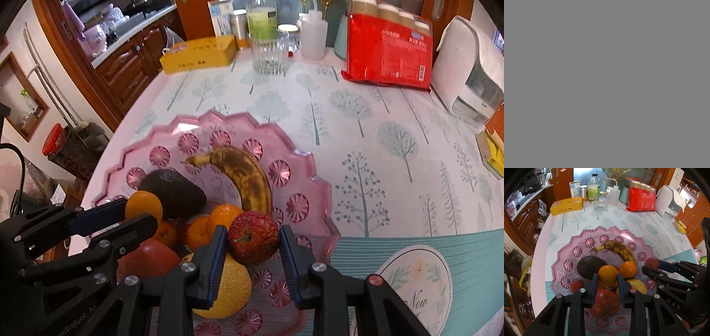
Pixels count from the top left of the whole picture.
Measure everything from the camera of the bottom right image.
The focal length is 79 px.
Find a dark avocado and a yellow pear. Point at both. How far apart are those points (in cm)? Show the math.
Dark avocado: pixel (590, 267), depth: about 16.9 cm
Yellow pear: pixel (638, 286), depth: about 15.0 cm
Gap in the image plane: about 10.9 cm
Depth gap = 16.9 - 15.0 = 1.9 cm
Straight-line distance = sqrt(gap in the image plane^2 + depth gap^2) = sqrt(10.9^2 + 1.9^2) = 11.1 cm
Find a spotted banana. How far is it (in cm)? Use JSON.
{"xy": [620, 248], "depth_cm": 20.8}
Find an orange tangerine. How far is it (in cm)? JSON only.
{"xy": [607, 275], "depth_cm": 11.6}
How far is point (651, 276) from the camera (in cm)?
11.2
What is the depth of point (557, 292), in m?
0.130
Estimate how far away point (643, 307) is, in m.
0.052
